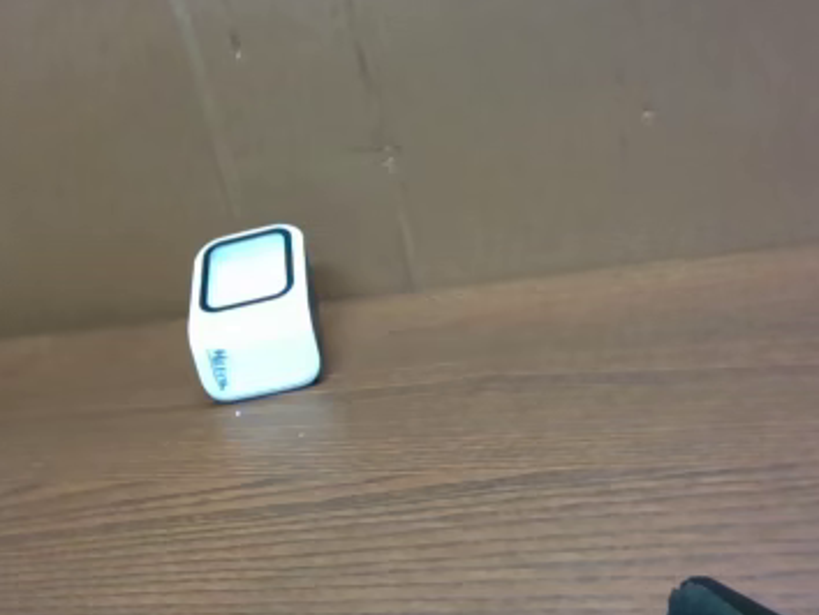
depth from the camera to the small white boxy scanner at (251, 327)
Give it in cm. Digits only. 53.0
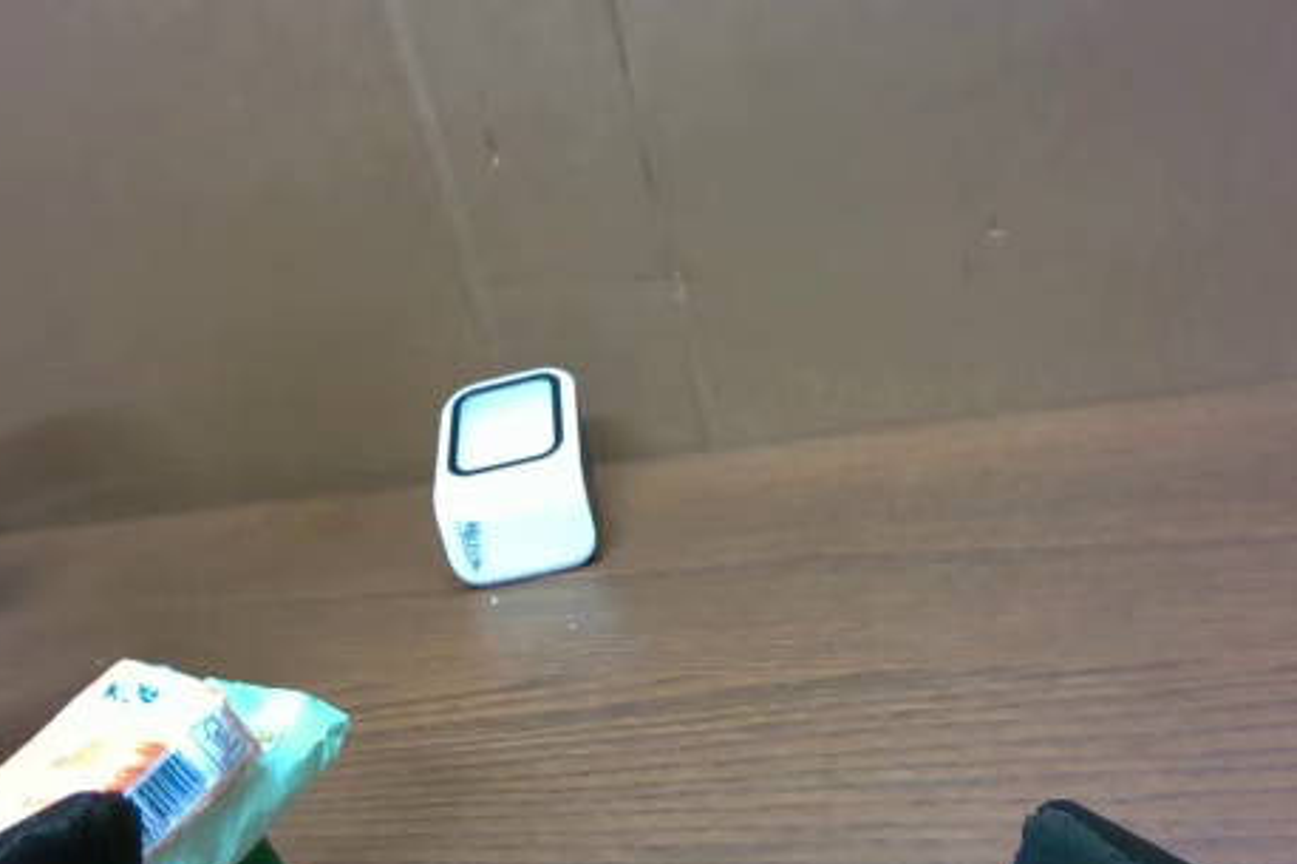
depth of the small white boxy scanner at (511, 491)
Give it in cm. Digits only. 53.1
